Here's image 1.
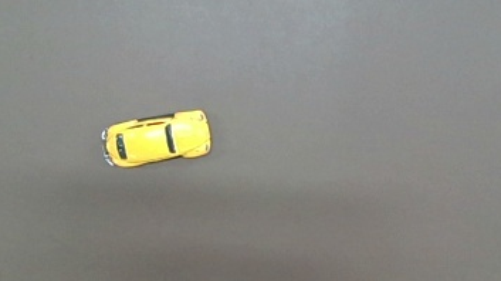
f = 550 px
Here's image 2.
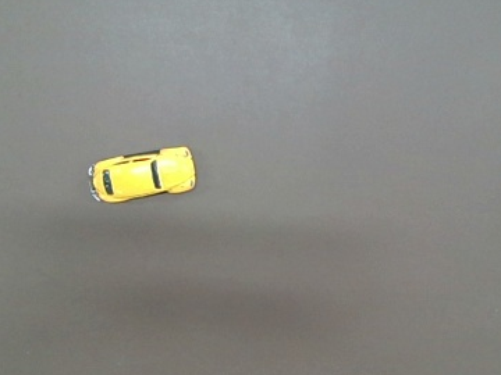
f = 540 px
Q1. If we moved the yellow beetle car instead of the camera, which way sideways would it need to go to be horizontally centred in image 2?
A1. right

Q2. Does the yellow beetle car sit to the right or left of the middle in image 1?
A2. left

